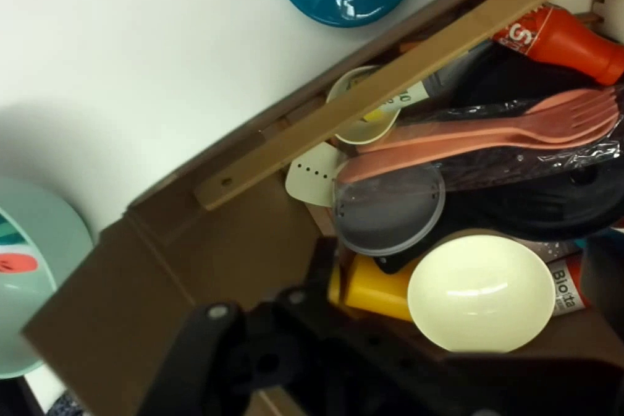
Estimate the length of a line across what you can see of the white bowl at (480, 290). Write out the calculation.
True span ~ 8.1 cm
Edge pixels: (408, 292), (555, 294)
Apparent span = sqrt((555 - 408)**2 + (294 - 292)**2) = 147 px
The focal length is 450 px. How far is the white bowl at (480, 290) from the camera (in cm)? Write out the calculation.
Depth = focal length * true span / apparent span = 450 * 8.1 / 147 = 24.8 cm
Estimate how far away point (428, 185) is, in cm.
27.0
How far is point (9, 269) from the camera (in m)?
0.359
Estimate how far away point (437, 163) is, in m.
0.271
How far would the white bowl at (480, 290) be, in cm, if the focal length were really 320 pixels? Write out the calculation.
Depth = focal length * true span / apparent span = 320 * 8.1 / 147 = 17.6 cm
